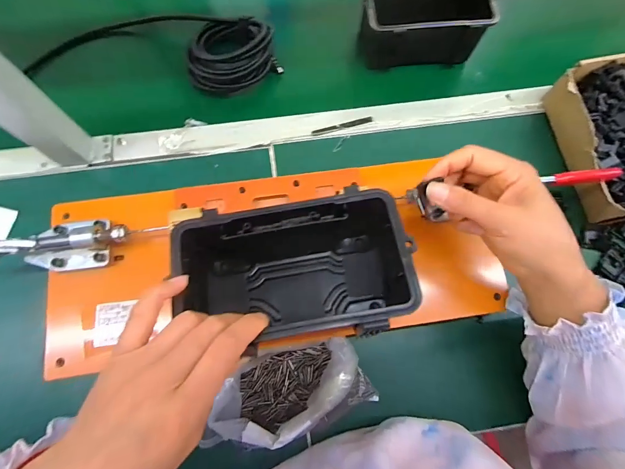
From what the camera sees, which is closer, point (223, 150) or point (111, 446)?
point (111, 446)

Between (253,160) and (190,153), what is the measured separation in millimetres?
88

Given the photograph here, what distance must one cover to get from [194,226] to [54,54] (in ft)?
1.48

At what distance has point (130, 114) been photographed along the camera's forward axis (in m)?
0.64

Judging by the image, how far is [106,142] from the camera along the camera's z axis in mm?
467

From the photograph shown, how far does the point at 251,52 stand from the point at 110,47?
0.889ft

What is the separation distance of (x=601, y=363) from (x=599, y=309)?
5.7 centimetres

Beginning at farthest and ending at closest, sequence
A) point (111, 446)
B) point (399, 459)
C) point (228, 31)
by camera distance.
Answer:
point (228, 31), point (399, 459), point (111, 446)

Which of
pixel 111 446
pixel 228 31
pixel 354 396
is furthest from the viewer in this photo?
pixel 228 31

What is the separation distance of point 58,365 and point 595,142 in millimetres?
646

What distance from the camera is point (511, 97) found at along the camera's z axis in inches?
19.62

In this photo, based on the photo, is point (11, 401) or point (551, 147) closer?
point (11, 401)

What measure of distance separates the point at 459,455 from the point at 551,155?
16.44 inches

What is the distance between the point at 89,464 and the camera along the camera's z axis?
190 mm

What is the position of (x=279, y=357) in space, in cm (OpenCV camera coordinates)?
(-3.9, 14.6, 39.8)

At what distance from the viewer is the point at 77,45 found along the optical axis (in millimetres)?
518

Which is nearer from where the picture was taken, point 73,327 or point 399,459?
point 399,459

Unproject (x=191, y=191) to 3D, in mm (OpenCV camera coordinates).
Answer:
(-125, -44, 348)

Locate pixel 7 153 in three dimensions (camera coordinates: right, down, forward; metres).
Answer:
(-0.413, -0.110, 0.456)

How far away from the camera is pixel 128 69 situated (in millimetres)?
602

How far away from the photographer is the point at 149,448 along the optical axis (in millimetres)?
186

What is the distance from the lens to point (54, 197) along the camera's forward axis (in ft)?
1.51

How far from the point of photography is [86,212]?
37.3cm
